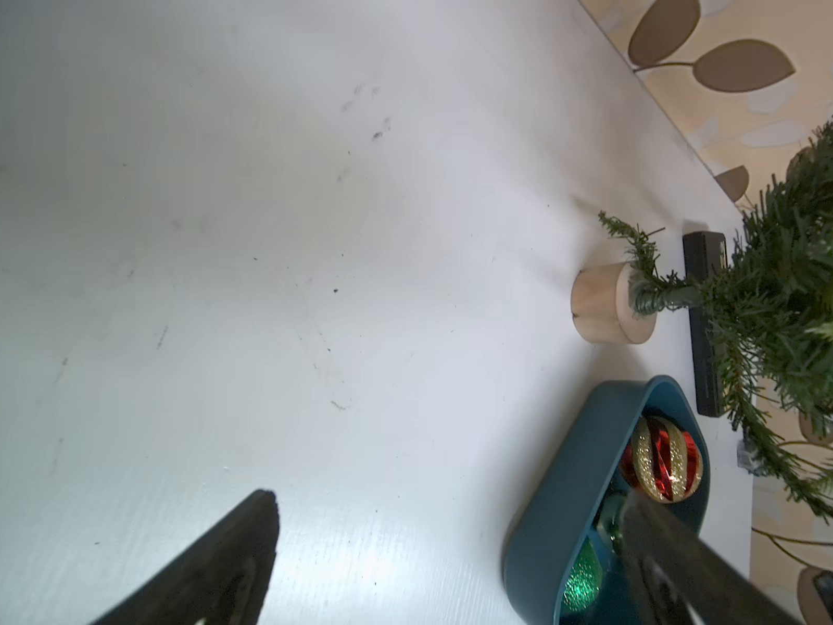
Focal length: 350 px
In a selfie-style mirrored version of this photo, is the red-and-gold ball located at (661, 459) on the right side? Answer: no
In the camera view, is neither 'the gripper is right of the glittery green ball located at (582, 589)' nor 'the glittery green ball located at (582, 589) is left of the gripper' false? Answer: no
